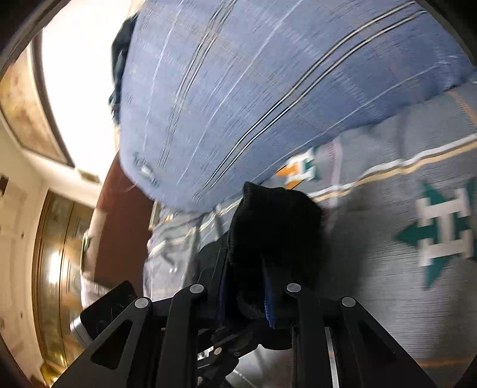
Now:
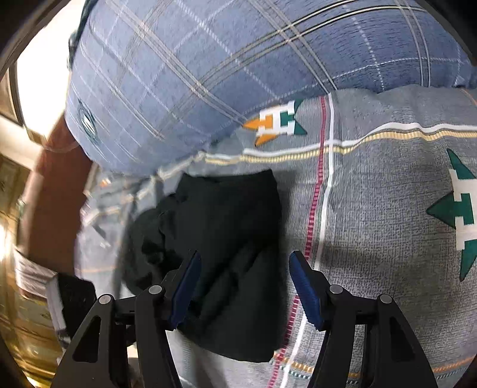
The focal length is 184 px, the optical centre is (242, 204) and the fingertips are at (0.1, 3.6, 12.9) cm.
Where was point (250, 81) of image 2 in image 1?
[273, 140]
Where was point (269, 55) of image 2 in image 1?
[281, 119]
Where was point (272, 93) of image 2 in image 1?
[293, 146]
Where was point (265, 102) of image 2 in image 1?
[290, 152]
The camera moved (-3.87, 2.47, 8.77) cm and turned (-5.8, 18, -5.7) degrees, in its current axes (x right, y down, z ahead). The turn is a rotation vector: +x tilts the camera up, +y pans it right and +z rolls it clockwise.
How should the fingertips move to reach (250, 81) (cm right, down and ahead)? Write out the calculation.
Same point in image 1: (273, 140)
Lens distortion: too large to triangulate
Depth ≈ 21.6 cm
Right of the camera ≈ 1.1 cm
Down from the camera ≈ -17.2 cm
From the fingertips = (right, down, depth) − fingertips = (1.1, -17.2, 21.6) − (0.1, 3.6, 12.9) = (1.0, -20.8, 8.7) cm
Is that point where the fingertips would close? no
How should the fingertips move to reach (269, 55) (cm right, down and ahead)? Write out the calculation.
Same point in image 1: (281, 119)
Lens distortion: too large to triangulate
Depth ≈ 17.4 cm
Right of the camera ≈ 3.3 cm
Down from the camera ≈ -18.7 cm
From the fingertips = (right, down, depth) − fingertips = (3.3, -18.7, 17.4) − (0.1, 3.6, 12.9) = (3.2, -22.3, 4.5) cm
Is that point where the fingertips would close? no
